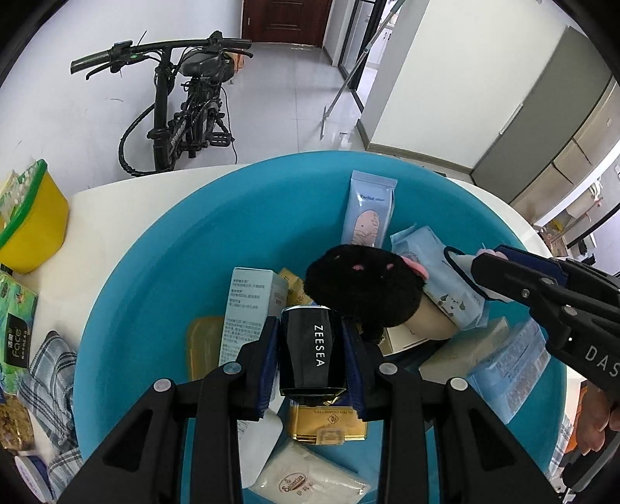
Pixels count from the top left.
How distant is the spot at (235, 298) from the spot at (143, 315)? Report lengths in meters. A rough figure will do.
Looks like 0.05 m.
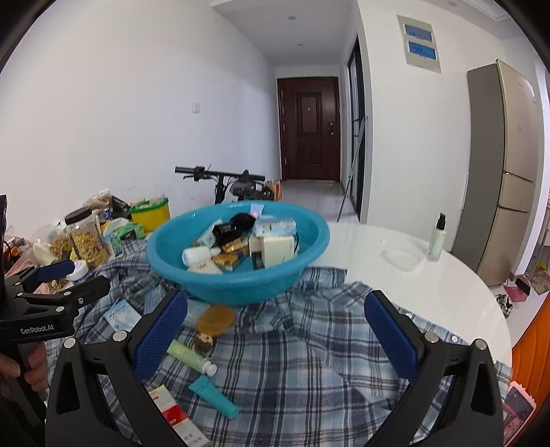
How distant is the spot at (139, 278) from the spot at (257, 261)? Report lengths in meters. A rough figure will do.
Looks like 0.24 m.
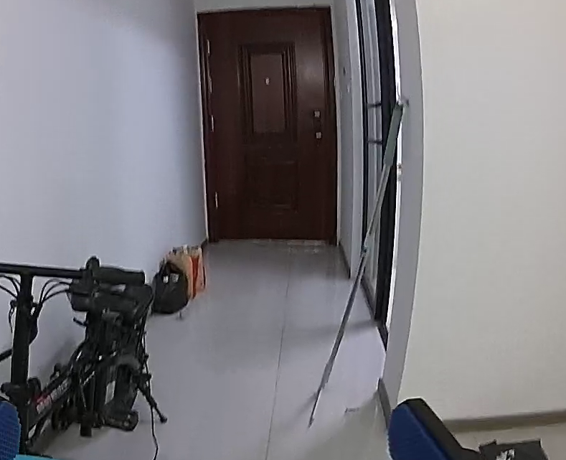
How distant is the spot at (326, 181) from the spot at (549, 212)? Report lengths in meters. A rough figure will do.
Looks like 2.64 m.
